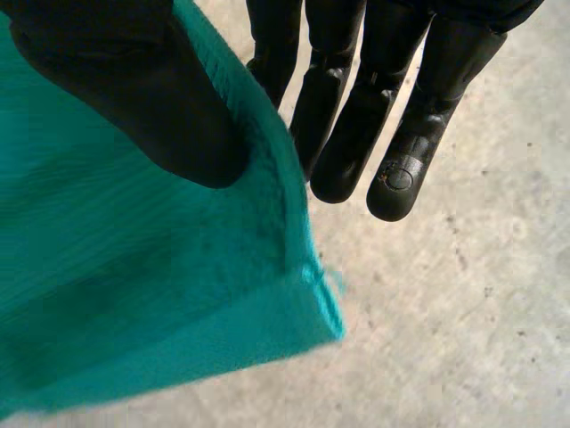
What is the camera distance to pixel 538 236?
64.3cm

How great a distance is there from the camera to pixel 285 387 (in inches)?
21.79

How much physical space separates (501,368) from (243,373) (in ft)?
1.454

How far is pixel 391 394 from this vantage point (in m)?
0.570

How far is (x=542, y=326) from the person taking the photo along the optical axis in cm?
61.9

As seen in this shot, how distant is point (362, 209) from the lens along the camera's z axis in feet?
2.005

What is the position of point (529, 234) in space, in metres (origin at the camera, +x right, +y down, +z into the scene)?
(0.457, 0.044, 0.641)

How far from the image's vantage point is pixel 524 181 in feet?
2.151

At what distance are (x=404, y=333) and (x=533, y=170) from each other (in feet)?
1.314

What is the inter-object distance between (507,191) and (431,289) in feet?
0.788

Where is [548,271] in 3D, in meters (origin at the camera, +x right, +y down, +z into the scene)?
(0.487, 0.111, 0.636)

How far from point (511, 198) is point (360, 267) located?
32.1 cm

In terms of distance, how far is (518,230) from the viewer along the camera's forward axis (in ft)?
2.100

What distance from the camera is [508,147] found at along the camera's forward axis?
2.172ft

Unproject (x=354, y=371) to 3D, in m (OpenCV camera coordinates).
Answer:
(0.119, 0.261, 0.569)

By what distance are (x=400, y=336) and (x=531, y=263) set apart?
0.934 feet

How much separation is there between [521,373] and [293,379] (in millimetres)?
400

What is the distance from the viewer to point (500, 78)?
68.2 cm
